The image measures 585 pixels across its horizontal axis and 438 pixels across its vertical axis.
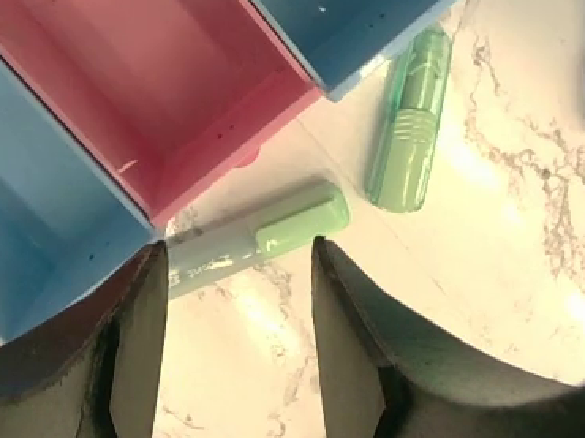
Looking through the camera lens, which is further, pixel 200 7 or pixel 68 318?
pixel 200 7

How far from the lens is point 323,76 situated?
0.23 m

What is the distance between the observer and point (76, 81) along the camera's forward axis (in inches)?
10.04

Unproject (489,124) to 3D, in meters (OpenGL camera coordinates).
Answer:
(0.094, 0.046, -0.303)

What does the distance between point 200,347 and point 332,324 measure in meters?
0.22

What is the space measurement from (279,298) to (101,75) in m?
0.14

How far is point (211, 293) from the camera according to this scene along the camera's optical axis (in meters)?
0.31

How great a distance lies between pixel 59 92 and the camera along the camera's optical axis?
218mm

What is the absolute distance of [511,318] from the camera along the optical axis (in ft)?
1.11

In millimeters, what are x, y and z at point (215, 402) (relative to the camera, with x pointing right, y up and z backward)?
(-40, -95, -327)

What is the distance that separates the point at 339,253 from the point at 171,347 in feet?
0.66

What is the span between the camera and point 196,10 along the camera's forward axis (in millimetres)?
262

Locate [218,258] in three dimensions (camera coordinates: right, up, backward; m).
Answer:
(-0.034, -0.018, -0.287)

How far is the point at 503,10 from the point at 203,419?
0.824 ft

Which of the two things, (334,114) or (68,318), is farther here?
(334,114)

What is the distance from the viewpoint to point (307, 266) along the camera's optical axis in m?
0.31

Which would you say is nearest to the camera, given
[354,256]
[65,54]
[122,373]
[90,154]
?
[122,373]

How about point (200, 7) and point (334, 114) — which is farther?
point (334, 114)

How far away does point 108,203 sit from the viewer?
0.930 ft

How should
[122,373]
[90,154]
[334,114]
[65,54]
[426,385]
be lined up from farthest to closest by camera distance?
1. [334,114]
2. [65,54]
3. [90,154]
4. [122,373]
5. [426,385]

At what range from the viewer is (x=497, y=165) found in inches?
12.20

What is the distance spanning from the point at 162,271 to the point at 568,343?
284mm
